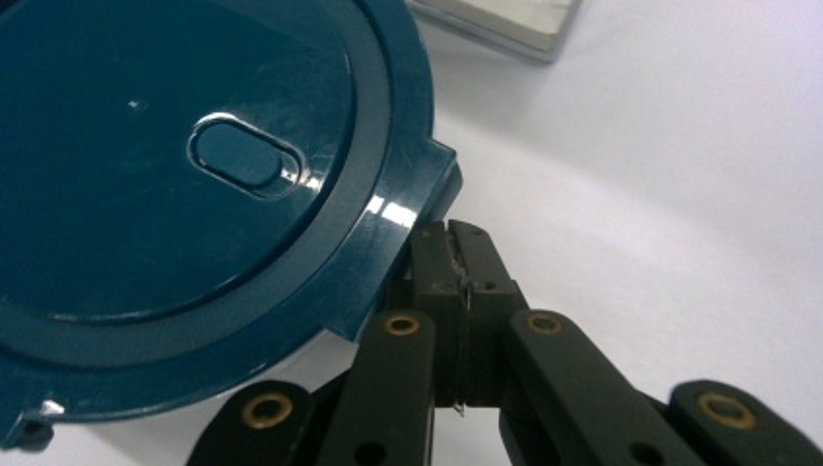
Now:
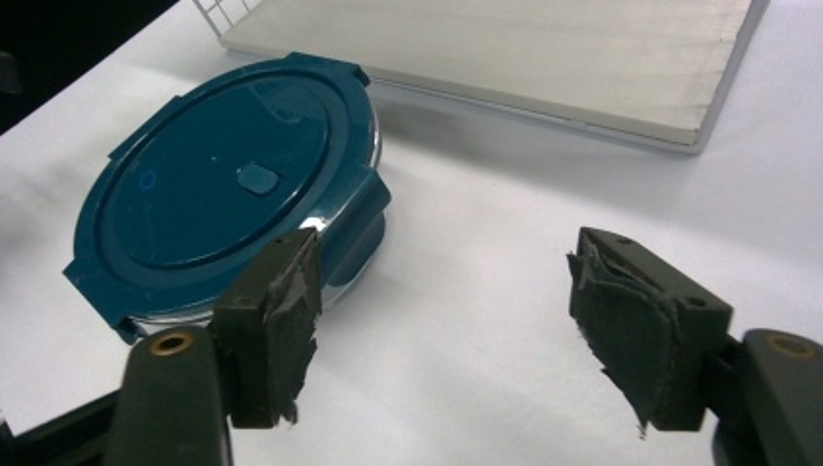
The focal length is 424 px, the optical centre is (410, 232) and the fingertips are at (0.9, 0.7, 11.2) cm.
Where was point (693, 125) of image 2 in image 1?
[551, 28]
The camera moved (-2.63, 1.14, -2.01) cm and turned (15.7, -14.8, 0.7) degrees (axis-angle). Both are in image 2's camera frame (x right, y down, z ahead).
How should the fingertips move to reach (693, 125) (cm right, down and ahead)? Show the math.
Match in image 1: (551, 28)
Lens distortion: small, but the point shifts too little to triangulate reliably
Depth: about 19.4 cm
Right of the camera: about 13.1 cm
Down from the camera: about -5.0 cm
Offset = (right, down, depth) - fingertips = (13.1, -5.0, 19.4) - (0.9, 0.7, 11.2) = (12.2, -5.7, 8.2) cm
Between the fingers? no
